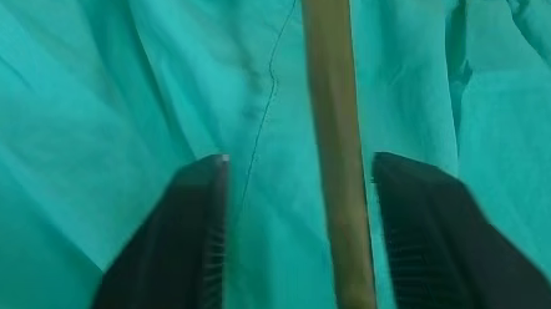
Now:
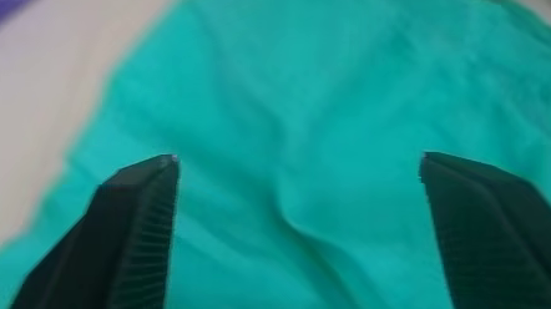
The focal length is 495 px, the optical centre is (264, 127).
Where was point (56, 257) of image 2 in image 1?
on the gripper
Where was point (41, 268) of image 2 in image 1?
on the gripper
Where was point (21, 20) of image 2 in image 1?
out of view
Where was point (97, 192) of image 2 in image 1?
on the gripper
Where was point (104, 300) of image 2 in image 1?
on the gripper
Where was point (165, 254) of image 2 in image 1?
on the gripper
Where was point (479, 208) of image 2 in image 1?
on the gripper
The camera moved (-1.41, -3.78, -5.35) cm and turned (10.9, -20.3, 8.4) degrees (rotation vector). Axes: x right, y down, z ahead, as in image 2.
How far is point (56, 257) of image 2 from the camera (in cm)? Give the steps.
Same point in image 1: it moves with the camera, so can't triangulate
Depth by eye ~ 6.8 cm
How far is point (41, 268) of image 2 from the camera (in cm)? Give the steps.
Same point in image 1: it moves with the camera, so can't triangulate
Depth by eye ~ 6.7 cm
